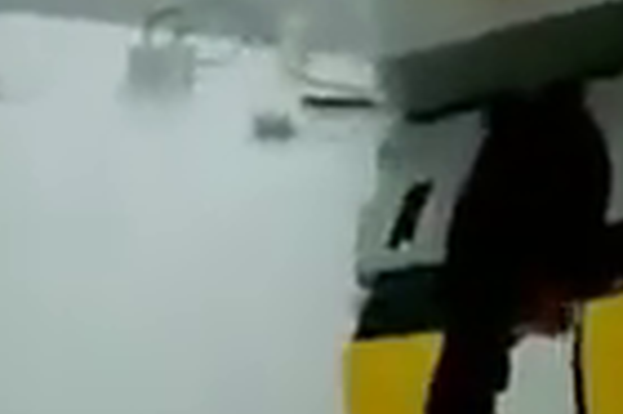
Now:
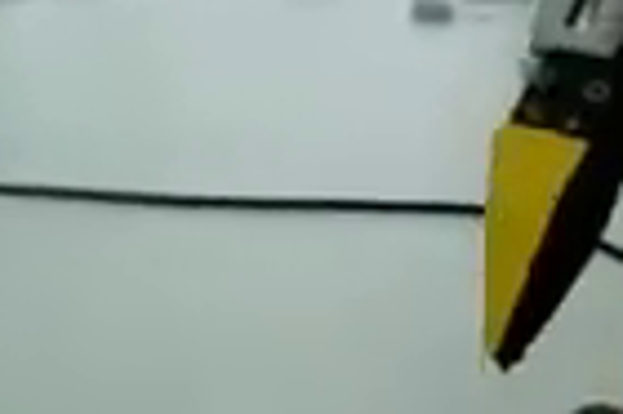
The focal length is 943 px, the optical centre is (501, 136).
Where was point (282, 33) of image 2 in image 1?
[124, 147]
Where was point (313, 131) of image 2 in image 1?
[159, 249]
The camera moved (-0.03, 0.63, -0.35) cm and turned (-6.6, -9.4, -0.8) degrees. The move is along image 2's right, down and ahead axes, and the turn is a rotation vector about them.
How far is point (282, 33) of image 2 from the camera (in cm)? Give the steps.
Same point in image 1: (124, 147)
Lens distortion: too large to triangulate
Depth by eye ≈ 97.2 cm
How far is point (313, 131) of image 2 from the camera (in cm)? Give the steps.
Same point in image 1: (159, 249)
Lens distortion: too large to triangulate
Depth by eye ≈ 68.9 cm
